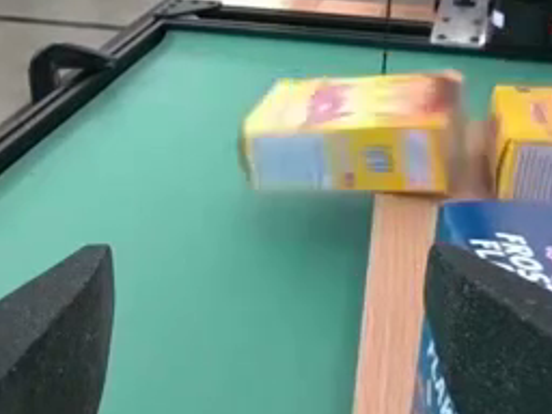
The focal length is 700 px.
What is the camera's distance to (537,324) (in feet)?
0.265

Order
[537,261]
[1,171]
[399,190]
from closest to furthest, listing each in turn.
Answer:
1. [537,261]
2. [399,190]
3. [1,171]

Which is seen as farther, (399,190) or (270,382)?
(399,190)

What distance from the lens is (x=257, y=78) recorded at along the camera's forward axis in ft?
2.087

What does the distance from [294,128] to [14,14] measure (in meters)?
2.684

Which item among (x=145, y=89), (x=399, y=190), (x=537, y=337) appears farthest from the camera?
(x=145, y=89)

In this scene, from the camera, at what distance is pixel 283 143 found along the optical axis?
41.1cm

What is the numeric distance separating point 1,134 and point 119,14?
7.660 feet

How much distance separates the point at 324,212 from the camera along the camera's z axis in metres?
0.467

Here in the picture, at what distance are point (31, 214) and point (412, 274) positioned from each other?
0.253 metres

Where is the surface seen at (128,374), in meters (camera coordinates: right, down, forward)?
(-0.075, 0.083, 0.351)

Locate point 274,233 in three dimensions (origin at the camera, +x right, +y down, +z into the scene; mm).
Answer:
(-2, 16, 447)

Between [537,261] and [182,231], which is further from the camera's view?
[182,231]

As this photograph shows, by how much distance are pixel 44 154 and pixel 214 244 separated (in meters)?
0.176

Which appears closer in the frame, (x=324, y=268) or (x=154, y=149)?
(x=324, y=268)

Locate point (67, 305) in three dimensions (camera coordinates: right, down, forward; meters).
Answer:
(-0.025, 0.012, 0.082)

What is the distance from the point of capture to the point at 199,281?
0.409 metres

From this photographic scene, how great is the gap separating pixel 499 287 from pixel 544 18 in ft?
2.033

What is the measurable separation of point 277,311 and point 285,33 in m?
0.402

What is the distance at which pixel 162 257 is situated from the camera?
0.426 meters

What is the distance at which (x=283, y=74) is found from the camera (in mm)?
645

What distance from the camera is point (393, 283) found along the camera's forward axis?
0.360m

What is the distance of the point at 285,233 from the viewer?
1.466ft
